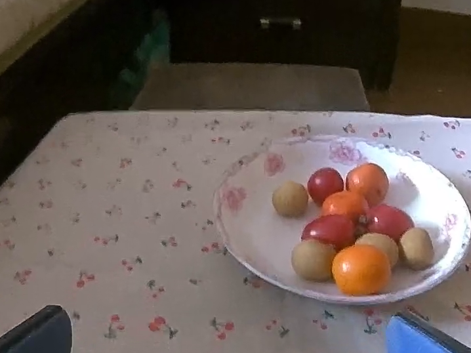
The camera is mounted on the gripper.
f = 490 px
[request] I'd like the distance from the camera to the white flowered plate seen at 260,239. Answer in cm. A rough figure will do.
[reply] 35 centimetres
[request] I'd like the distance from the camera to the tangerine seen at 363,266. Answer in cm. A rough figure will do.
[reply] 28 centimetres
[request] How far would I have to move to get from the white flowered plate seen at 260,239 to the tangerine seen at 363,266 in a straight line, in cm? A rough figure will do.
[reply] 9 centimetres
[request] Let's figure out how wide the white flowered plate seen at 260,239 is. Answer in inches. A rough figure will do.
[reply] 7 inches
